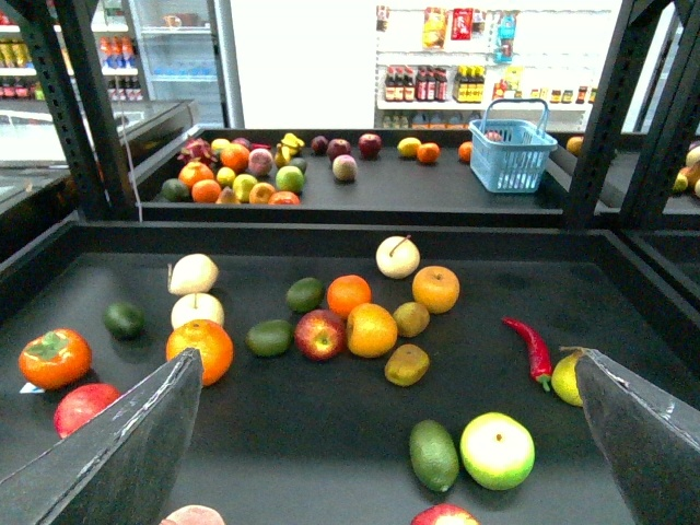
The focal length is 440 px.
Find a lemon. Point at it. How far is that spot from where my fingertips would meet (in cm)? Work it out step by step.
Where the fingertips would meet: pixel (384, 365), depth ≈ 10.0 cm
Lemon: pixel (564, 383), depth ≈ 60.7 cm
Ahead = object depth − fingertip depth = 60.7 − 10.0 = 50.7 cm
Right of the fingertips ≈ 29.4 cm
Down from the fingertips ≈ 14.0 cm
Total distance = √(ahead² + right² + down²) = √(50.7² + 29.4² + 14.0²) = 60.3 cm
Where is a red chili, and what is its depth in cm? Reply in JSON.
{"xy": [540, 363], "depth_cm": 65.8}
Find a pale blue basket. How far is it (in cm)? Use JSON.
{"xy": [509, 166], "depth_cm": 132.8}
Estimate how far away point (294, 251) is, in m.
0.970
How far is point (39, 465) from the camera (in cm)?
6.6
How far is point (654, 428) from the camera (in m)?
0.077
